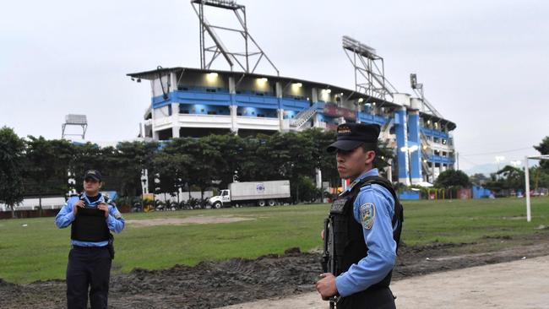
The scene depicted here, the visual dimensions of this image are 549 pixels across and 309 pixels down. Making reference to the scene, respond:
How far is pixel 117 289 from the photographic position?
9.51 meters

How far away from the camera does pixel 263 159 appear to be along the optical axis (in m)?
65.2

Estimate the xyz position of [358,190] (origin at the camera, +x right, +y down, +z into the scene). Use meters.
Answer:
(0.45, 0.19, 2.89)

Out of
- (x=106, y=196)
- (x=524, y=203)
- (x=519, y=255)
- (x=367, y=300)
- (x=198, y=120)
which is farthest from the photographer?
(x=198, y=120)

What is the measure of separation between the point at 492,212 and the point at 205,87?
53897 mm

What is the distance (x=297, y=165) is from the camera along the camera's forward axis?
6588 centimetres

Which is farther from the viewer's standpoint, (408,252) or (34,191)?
(34,191)

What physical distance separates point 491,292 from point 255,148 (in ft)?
188

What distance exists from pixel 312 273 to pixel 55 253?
28.5 ft

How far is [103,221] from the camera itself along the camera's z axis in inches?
234

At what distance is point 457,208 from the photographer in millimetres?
36719

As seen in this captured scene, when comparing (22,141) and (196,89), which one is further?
(196,89)

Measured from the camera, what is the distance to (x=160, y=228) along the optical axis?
2486 cm

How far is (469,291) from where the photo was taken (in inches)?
314

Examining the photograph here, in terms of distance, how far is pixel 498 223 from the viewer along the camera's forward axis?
2278 centimetres

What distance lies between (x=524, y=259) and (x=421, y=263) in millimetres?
2099

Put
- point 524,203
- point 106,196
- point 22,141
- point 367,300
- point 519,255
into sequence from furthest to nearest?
point 22,141 → point 524,203 → point 519,255 → point 106,196 → point 367,300

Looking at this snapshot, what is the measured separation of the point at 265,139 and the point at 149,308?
5832 centimetres

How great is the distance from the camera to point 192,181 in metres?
61.2

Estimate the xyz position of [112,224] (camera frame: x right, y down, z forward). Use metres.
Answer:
(-1.80, 0.77, 6.01)

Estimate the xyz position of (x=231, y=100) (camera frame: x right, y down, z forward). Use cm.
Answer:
(-609, -778, 7731)

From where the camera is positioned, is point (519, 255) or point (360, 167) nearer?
point (360, 167)

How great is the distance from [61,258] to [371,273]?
44.2 feet
